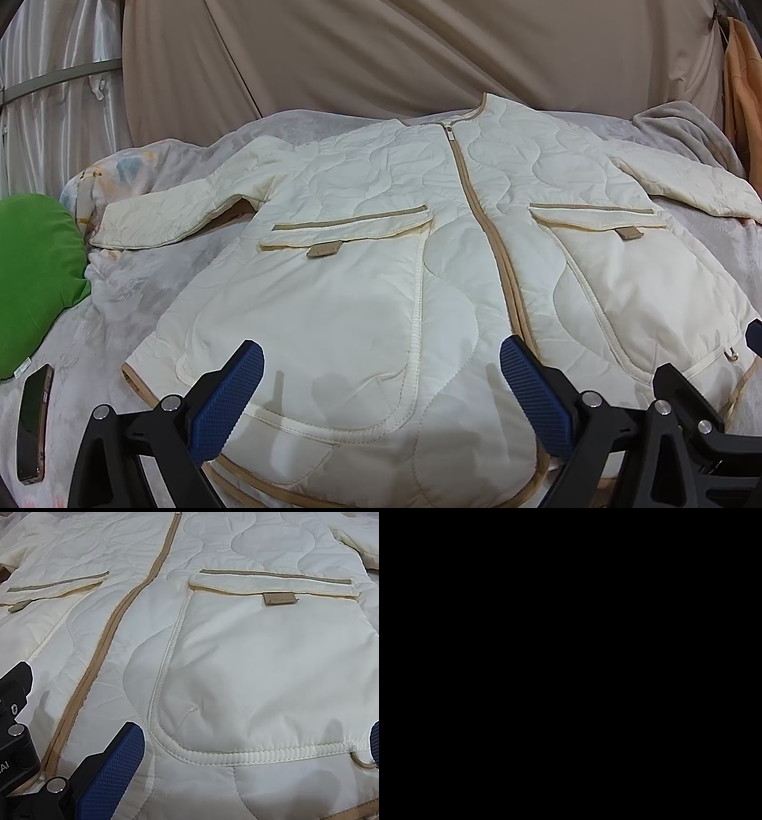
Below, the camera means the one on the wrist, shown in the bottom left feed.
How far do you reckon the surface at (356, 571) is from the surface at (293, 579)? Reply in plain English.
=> My estimate is 7.6 centimeters.
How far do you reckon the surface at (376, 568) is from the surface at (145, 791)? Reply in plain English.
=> My estimate is 33.2 centimeters.
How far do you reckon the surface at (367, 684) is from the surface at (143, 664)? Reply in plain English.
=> My estimate is 14.0 centimeters.
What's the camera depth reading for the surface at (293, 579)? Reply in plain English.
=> The camera is 23.3 centimeters from the surface at (293, 579).
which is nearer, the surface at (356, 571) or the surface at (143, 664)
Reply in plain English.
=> The closer one is the surface at (143, 664).
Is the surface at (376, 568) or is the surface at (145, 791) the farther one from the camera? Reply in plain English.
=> I think the surface at (376, 568).
